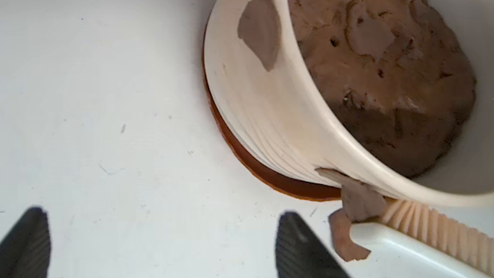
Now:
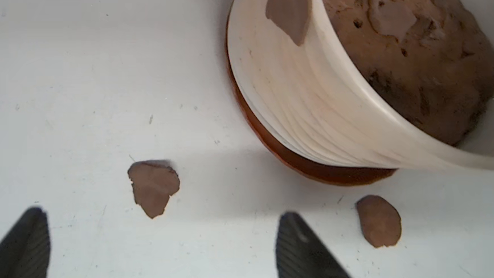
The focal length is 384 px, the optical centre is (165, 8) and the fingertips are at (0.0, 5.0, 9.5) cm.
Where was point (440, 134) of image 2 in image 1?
[410, 161]
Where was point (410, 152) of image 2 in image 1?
[373, 183]
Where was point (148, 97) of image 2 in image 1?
[121, 106]
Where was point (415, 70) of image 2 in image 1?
[391, 91]
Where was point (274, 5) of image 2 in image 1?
[245, 26]
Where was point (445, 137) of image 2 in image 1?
[415, 163]
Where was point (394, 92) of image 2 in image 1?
[368, 114]
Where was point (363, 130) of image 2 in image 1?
[329, 159]
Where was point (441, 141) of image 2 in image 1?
[403, 176]
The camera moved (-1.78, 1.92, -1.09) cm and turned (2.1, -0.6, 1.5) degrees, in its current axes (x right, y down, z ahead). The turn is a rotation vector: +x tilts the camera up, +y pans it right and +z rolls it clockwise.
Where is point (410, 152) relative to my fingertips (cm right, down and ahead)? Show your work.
Match in image 1: (373, 183)
Lens distortion: small
With the camera's turn undone = (373, 183) rotated by (-2.1, 0.6, -1.5) degrees = (387, 196)
Shift in y = 196 - 152 = 44 px
Pixels from centre = 196 - 8 = 188 px
Depth = (focal length · move down - pixels from centre · move ahead) / shift = (384 · 1.92 - 188 · (-1.09)) / 44 = (737.28 - (-204.92)) / 44 = 942.2 / 44 = 21.4 cm
Right of the camera ≈ 13.7 cm
Down from the camera ≈ 7.5 cm
From the fingertips = (right, down, depth) - fingertips = (13.7, 7.5, 21.4) - (0.0, 5.0, 9.5) = (13.7, 2.5, 11.9) cm
Between the fingers? no
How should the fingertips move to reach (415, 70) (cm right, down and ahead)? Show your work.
Match in image 1: (391, 91)
Lens distortion: small
With the camera's turn undone = (391, 91) rotated by (-2.1, 0.6, -1.5) degrees = (401, 100)
Shift in y = 100 - 70 = 30 px
Pixels from centre = 100 - 8 = 92 px
Depth = (focal length · move down - pixels from centre · move ahead) / shift = (384 · 1.92 - 92 · (-1.09)) / 30 = (737.28 - (-100.28)) / 30 = 837.56 / 30 = 27.9 cm
Right of the camera ≈ 18.2 cm
Down from the camera ≈ 4.2 cm
From the fingertips = (right, down, depth) - fingertips = (18.2, 4.2, 27.9) - (0.0, 5.0, 9.5) = (18.2, -0.8, 18.4) cm
Between the fingers? no
